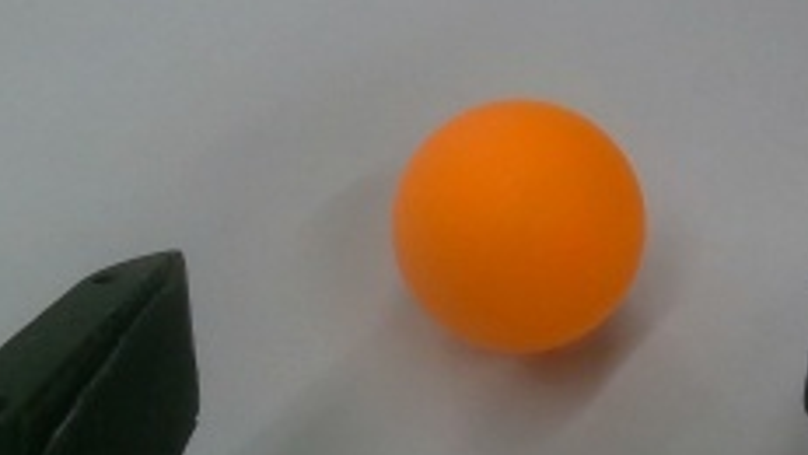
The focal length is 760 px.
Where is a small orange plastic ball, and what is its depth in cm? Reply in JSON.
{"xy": [519, 229], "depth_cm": 10.6}
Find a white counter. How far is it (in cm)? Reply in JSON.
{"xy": [211, 33], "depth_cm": 17.7}
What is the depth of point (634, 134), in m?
0.16
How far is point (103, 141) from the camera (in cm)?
15.8
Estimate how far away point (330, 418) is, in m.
0.12
